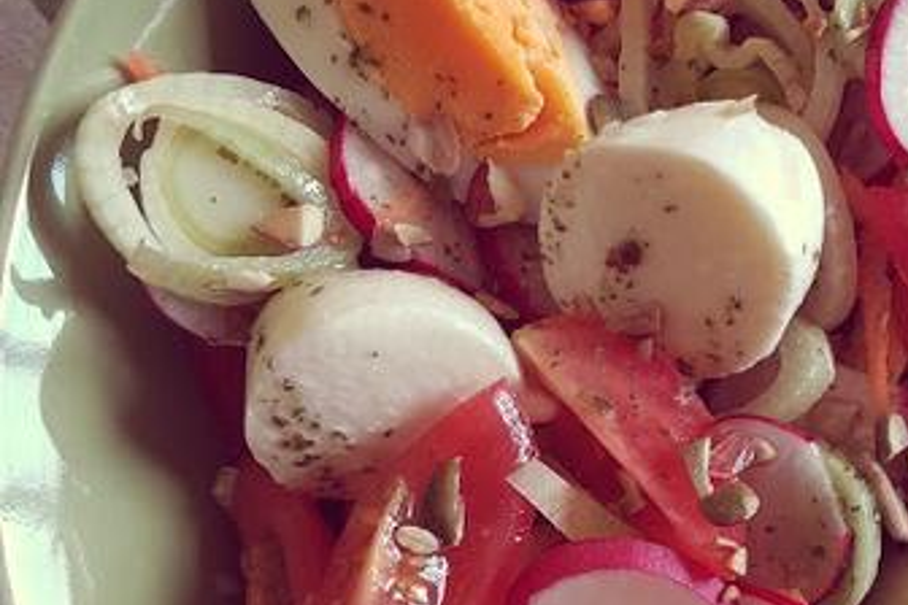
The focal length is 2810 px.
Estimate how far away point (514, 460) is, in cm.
29.0
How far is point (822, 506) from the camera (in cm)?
29.7
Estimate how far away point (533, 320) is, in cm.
30.5
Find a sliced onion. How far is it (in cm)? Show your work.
Position in the image: (236, 139)
Edges: (77, 139), (355, 236)
Size in the image = sqrt((355 - 77)^2 + (236 - 139)^2) = 294 px
Physical size: about 3.0 cm
Depth = focal length * physical size / size in the image = 2810 * 3.0 / 294 = 28.7 cm
